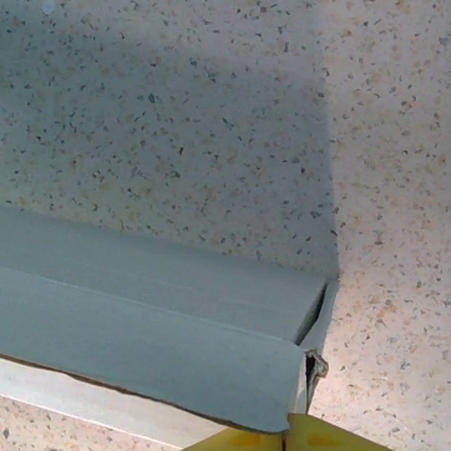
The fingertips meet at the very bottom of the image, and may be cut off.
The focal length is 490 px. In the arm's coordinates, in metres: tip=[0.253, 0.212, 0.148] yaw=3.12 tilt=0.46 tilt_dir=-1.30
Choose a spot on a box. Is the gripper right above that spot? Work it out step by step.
Box: at (167, 343)
Where the gripper would land: (326, 328)
Gap right in the picture: about -0.026 m
Gap up in the picture: about 0.016 m (measured parallel to the ground, though from here the point appears below the landing spot)
Picture right, in the arm's axes = (cos(yaw), sin(yaw)) = (cos(3.12), sin(3.12)) = (-1.000, 0.022)
Picture up, in the arm's axes = (-sin(yaw), cos(yaw)) = (-0.022, -1.000)
Move = gap right * picture right + gap up * picture up = -0.026 * (-1.000, 0.022) + 0.016 * (-0.022, -1.000) = (0.026, -0.017) m
New position = tip + move = (0.253, 0.212) + (0.026, -0.017) = (0.279, 0.195) m
Length of the move = sqrt(0.026^2 + (-0.017)^2) = 0.031 m
Lined up (within 0.02 m)? 0.031 >= 0.02, so no
